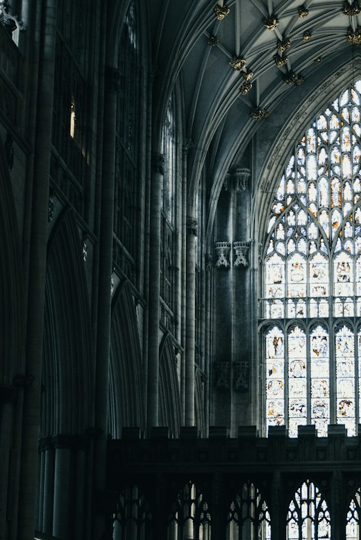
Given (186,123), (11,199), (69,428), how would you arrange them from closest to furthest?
(11,199) → (69,428) → (186,123)

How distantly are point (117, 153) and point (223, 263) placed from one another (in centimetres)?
1146

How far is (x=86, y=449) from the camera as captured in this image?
943 inches

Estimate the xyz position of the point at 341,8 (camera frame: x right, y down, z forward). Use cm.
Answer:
(483, -787, 3641)

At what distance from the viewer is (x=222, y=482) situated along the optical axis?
24.2 m

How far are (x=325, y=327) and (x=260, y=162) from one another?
19.4 feet

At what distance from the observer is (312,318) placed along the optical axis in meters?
38.2

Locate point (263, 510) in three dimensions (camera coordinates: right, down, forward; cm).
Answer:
(161, 469, 2357)

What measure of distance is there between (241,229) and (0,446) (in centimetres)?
2129

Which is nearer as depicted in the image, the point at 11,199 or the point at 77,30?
the point at 11,199

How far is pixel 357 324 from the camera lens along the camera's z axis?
3760 centimetres

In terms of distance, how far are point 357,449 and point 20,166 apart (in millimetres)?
8944

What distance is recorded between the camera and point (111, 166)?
25859 mm

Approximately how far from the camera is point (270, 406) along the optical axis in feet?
124

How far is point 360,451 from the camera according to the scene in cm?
2389

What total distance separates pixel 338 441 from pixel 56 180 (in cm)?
759

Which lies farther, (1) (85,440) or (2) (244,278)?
(2) (244,278)

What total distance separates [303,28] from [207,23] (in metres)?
5.57

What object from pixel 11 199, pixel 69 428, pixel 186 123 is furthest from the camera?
pixel 186 123

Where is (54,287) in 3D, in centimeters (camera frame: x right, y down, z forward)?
(-248, 34, 2375)

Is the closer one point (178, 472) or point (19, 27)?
point (19, 27)

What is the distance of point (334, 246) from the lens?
127ft

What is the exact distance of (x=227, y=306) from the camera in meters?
38.8
